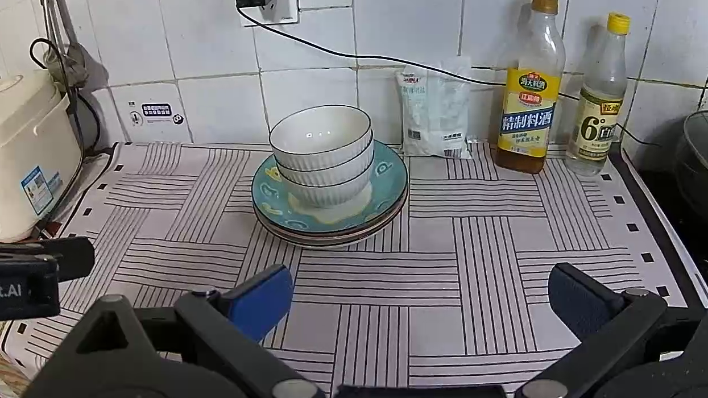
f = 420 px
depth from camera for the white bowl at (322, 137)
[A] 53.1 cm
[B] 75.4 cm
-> [A] 53.1 cm
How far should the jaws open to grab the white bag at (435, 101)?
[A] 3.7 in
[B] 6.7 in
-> [A] 3.7 in
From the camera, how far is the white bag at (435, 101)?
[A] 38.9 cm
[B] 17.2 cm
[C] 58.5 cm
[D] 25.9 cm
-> [C] 58.5 cm
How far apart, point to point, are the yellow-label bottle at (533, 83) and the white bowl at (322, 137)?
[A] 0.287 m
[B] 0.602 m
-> [A] 0.287 m
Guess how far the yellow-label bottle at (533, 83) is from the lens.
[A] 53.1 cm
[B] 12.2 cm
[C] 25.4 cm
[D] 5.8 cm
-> [A] 53.1 cm
